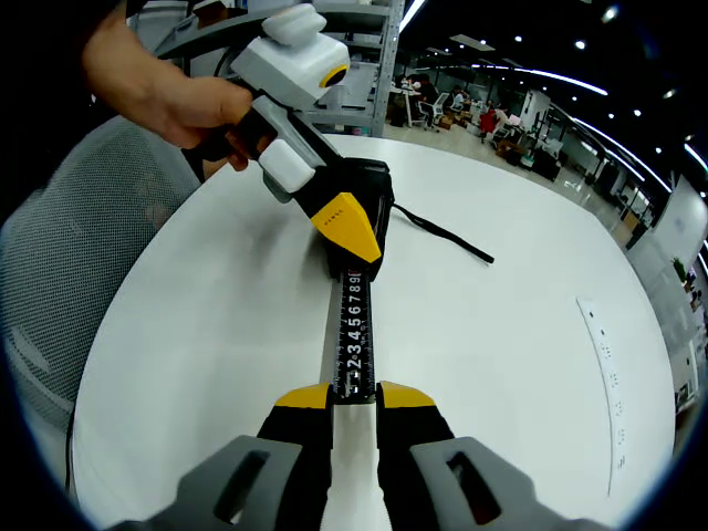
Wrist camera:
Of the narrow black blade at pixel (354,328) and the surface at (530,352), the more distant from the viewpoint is the surface at (530,352).
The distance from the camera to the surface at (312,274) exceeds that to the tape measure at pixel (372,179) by 4 cm.
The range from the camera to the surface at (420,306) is 19 cm.
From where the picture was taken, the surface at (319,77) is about 14 cm away.
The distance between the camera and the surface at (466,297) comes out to 21 cm.
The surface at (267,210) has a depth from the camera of 26 cm.
